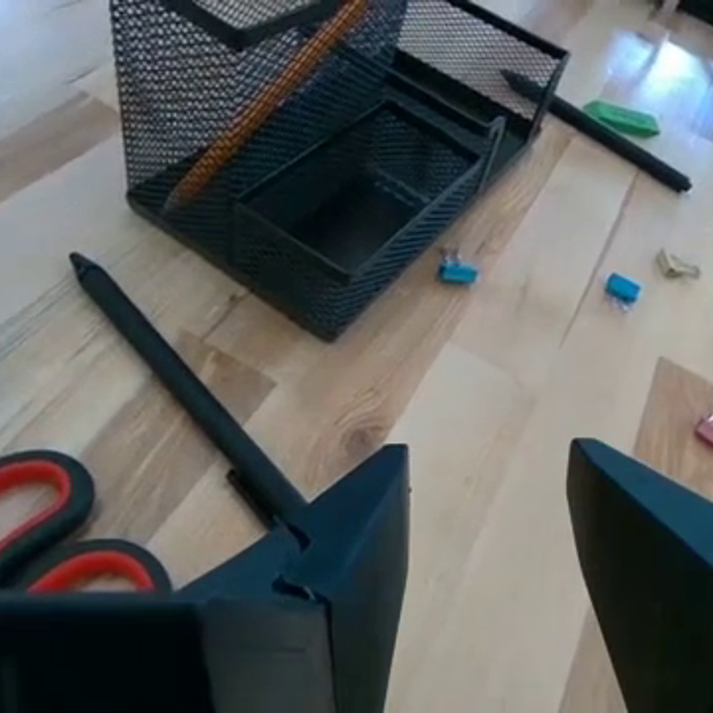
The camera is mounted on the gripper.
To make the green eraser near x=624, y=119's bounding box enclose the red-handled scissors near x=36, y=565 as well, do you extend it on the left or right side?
left
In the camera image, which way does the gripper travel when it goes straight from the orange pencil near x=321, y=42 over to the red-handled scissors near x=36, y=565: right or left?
left
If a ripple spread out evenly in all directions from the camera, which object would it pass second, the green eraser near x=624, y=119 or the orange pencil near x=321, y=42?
the green eraser
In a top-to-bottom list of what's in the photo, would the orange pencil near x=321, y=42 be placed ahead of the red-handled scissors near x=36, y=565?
yes
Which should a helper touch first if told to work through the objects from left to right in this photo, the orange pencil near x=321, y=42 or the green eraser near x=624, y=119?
the orange pencil
